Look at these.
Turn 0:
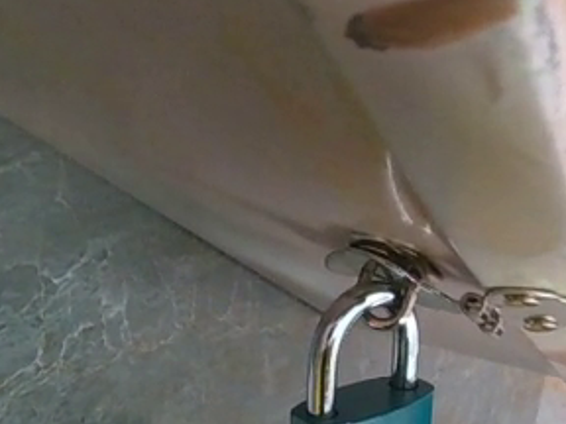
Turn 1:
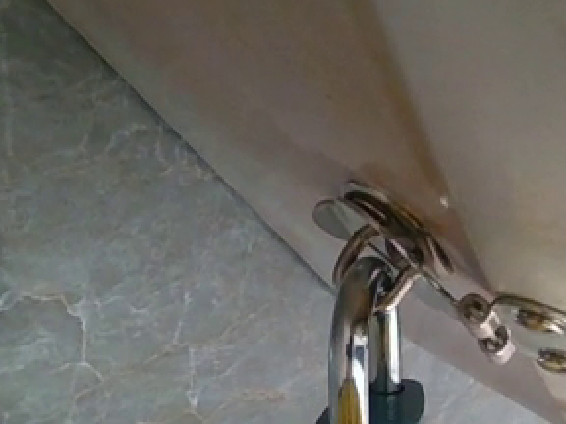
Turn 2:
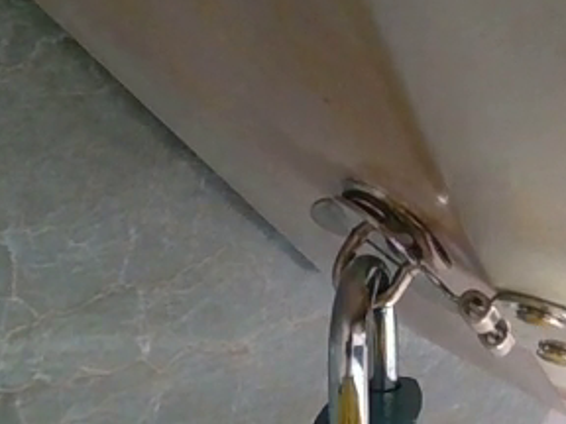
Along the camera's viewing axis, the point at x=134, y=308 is 16.0 cm out.
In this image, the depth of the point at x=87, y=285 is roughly 14.7 cm.
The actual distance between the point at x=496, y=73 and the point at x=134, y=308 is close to 11.8 cm.
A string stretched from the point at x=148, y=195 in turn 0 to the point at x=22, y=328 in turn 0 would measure 3.0 cm.
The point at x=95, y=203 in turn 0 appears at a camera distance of 13.9 cm.
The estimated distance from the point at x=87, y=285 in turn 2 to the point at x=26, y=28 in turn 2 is 5.1 cm.
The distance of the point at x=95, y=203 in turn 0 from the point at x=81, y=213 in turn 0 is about 0.3 cm.
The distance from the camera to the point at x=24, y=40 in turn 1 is 10.9 cm.
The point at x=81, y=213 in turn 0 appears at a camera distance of 13.6 cm.
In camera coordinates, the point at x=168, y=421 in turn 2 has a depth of 18.6 cm.
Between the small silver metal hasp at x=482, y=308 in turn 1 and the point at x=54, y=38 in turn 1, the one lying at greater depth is the point at x=54, y=38 in turn 1.
